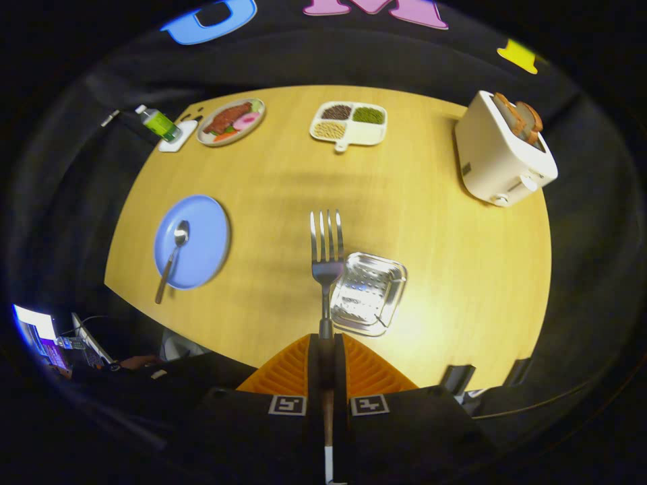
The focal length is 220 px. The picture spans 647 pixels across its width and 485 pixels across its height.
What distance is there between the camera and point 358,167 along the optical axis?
1.253 ft

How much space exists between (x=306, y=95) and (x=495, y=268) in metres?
0.640

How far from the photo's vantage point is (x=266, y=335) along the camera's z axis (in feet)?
1.050

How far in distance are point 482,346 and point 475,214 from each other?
26.3 cm

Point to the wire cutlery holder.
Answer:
[368, 292]

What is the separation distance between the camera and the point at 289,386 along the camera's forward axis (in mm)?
76

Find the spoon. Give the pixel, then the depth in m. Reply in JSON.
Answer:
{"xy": [173, 259], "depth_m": 0.388}

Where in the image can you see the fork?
(327, 259)

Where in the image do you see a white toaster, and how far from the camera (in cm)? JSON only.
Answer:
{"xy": [502, 158], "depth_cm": 20.5}

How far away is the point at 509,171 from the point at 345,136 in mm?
311

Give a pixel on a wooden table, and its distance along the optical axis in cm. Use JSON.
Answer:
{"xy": [431, 222], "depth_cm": 33.1}

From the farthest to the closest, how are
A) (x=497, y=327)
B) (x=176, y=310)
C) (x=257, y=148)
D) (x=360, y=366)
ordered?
(x=257, y=148)
(x=176, y=310)
(x=497, y=327)
(x=360, y=366)

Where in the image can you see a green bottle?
[157, 122]

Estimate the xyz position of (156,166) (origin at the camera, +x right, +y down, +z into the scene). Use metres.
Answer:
(-0.524, -0.278, 0.503)

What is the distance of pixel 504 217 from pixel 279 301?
43.7cm

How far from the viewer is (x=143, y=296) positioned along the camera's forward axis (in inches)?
15.21

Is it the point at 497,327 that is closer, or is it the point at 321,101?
the point at 497,327

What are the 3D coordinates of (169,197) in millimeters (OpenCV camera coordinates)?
(-386, -135, 447)

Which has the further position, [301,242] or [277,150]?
[277,150]

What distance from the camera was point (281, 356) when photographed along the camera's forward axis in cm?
10.5

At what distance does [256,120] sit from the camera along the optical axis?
0.443 meters

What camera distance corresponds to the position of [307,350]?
0.112 meters

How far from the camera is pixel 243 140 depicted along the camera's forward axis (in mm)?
455
